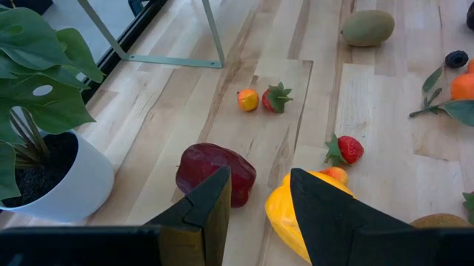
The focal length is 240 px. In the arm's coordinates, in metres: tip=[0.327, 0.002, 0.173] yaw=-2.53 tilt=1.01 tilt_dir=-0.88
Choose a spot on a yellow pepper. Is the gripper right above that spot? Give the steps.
Yellow pepper: pixel (284, 212)
Where the gripper would land: (269, 253)
Gap right in the picture ≈ 0.015 m
Gap up in the picture ≈ 0.019 m
Picture right, in the arm's axes = (cos(yaw), sin(yaw)) = (cos(-2.53), sin(-2.53)) = (-0.819, -0.574)
Picture up, in the arm's axes = (-sin(yaw), cos(yaw)) = (0.574, -0.819)
Move = gap right × picture right + gap up × picture up = 0.015 × (-0.819, -0.574) + 0.019 × (0.574, -0.819) = (-0.001, -0.024) m
New position = tip + move = (0.327, 0.002) + (-0.001, -0.024) = (0.326, -0.022) m
Length of the move = √((-0.001)² + (-0.024)²) = 0.024 m
Lined up (within 0.02 m)? 0.024 ≥ 0.02, so no
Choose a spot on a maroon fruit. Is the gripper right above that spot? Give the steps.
Maroon fruit: pixel (202, 162)
Where the gripper would land: (269, 253)
Gap right in the picture ≈ -0.059 m
Gap up in the picture ≈ 0.072 m
Picture right, in the arm's axes = (cos(yaw), sin(yaw)) = (cos(-2.53), sin(-2.53)) = (-0.819, -0.574)
Picture up, in the arm's axes = (-sin(yaw), cos(yaw)) = (0.574, -0.819)
Move = gap right × picture right + gap up × picture up = -0.059 × (-0.819, -0.574) + 0.072 × (0.574, -0.819) = (0.090, -0.025) m
New position = tip + move = (0.327, 0.002) + (0.090, -0.025) = (0.417, -0.023) m
Length of the move = √(0.090² + (-0.025)²) = 0.093 m
Lined up (within 0.02 m)? 0.093 ≥ 0.02, so no
